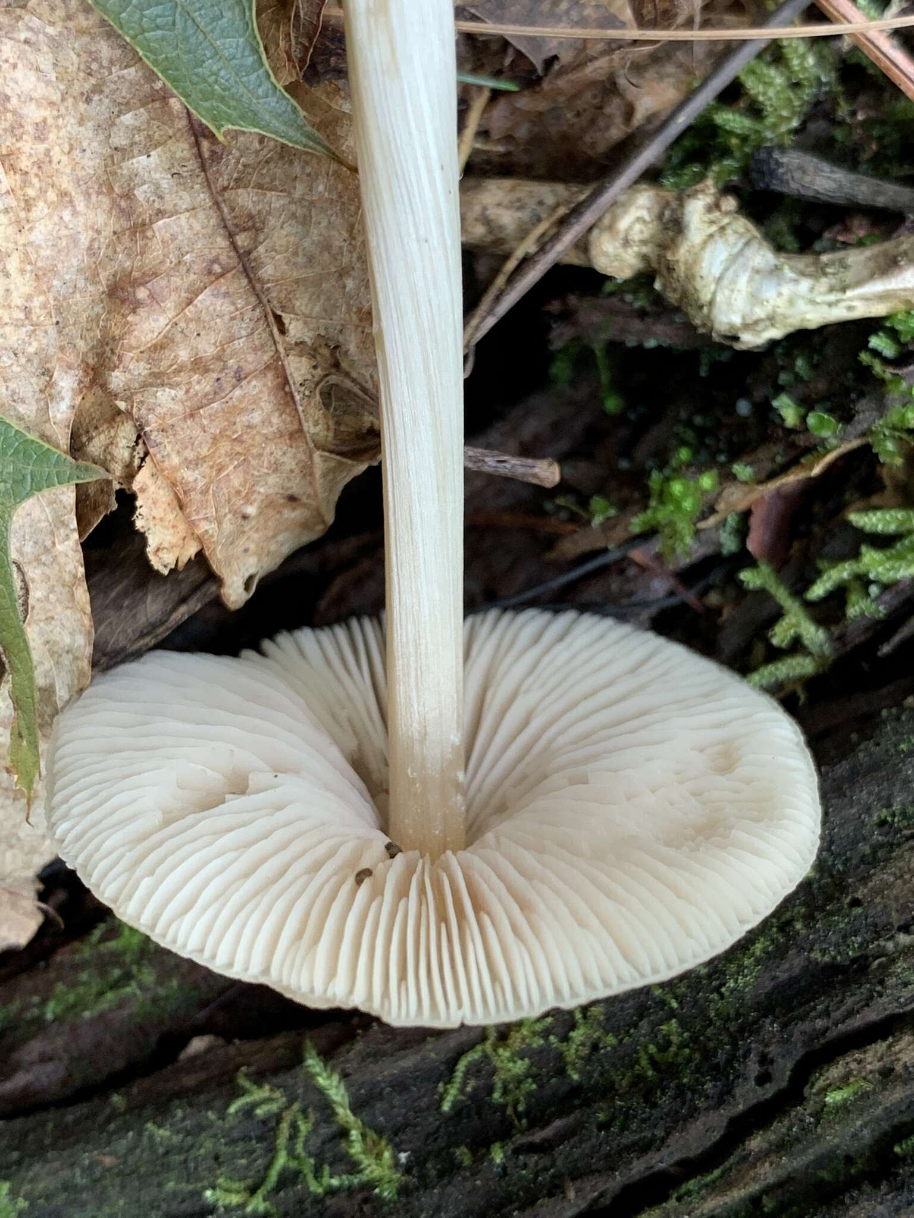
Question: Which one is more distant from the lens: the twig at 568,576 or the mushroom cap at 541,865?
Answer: twig

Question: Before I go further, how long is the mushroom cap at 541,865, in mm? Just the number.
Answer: 77

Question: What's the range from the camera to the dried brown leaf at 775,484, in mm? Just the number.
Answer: 174

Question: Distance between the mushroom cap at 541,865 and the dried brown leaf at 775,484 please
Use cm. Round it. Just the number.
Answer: 6

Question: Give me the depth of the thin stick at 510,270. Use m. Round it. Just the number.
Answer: 0.16

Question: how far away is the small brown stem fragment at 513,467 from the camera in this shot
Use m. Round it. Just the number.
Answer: 0.16

